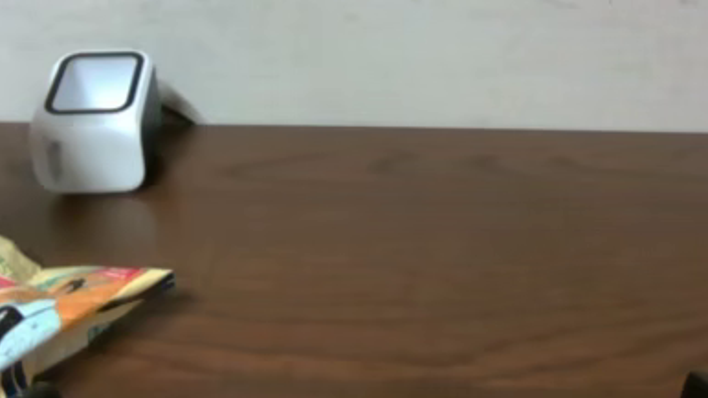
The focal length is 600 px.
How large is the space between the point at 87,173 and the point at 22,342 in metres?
0.210

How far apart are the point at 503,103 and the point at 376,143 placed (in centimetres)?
13.1

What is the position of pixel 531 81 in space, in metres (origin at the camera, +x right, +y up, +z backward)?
(0.169, 0.112, -0.569)

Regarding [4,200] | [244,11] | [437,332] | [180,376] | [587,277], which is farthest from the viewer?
[244,11]

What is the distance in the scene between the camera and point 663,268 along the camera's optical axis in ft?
1.292

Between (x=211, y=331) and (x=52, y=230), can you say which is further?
(x=52, y=230)

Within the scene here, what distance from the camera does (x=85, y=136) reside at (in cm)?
45.4

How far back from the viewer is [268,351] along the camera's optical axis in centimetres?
33.1

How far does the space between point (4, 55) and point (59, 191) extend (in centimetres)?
19.3

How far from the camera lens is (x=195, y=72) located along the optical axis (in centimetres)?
57.7

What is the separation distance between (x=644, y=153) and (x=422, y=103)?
212 millimetres

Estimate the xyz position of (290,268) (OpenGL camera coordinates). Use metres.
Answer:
(-0.042, -0.047, -0.397)

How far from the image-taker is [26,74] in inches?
23.04

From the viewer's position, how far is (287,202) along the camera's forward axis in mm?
472

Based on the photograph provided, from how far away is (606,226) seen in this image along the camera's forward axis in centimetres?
44.0

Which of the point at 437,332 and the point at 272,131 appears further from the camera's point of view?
the point at 272,131

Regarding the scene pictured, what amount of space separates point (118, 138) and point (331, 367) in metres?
0.256

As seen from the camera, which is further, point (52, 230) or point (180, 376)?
point (52, 230)

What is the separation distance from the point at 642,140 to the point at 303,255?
0.369 metres

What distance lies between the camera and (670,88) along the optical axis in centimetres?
56.7

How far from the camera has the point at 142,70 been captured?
500 millimetres

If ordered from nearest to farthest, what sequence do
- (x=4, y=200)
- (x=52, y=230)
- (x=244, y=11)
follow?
(x=52, y=230) → (x=4, y=200) → (x=244, y=11)

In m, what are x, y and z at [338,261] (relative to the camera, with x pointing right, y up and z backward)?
(-0.010, -0.043, -0.405)
